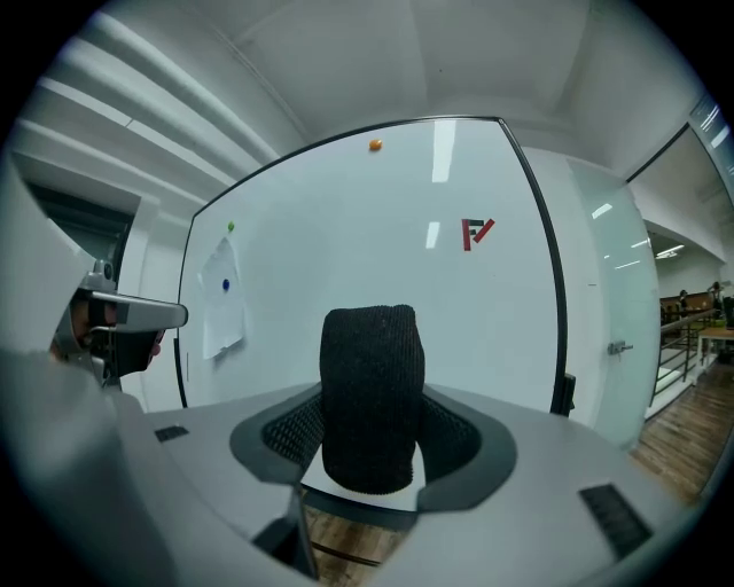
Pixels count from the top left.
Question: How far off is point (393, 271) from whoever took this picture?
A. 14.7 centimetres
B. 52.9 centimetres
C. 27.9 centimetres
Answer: C

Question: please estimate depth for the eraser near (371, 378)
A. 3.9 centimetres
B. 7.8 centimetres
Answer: B

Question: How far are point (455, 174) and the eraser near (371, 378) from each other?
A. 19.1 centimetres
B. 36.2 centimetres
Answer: B

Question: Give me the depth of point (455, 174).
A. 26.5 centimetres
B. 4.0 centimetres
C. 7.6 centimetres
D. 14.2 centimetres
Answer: A

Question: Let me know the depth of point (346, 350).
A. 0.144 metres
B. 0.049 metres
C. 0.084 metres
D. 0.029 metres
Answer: C

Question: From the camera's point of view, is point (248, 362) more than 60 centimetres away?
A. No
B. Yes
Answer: A

